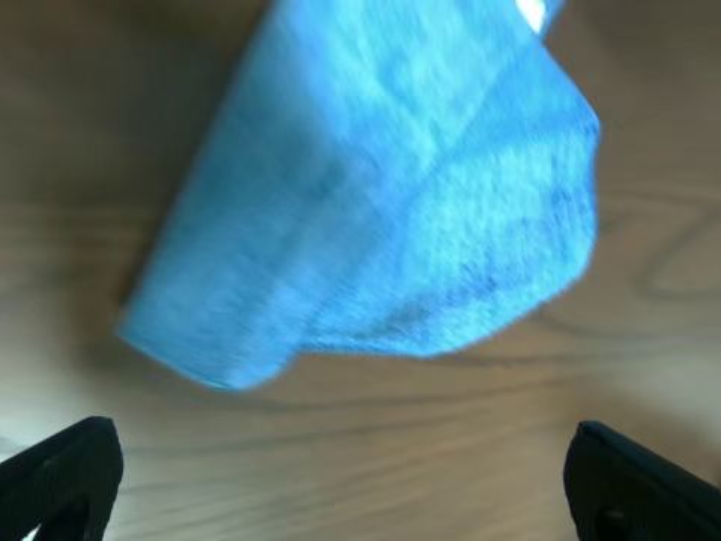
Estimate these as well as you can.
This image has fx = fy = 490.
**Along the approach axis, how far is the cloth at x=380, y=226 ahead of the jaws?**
14.1 cm from the fingertips.

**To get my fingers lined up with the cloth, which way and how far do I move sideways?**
Should be 2.0 cm to the right.

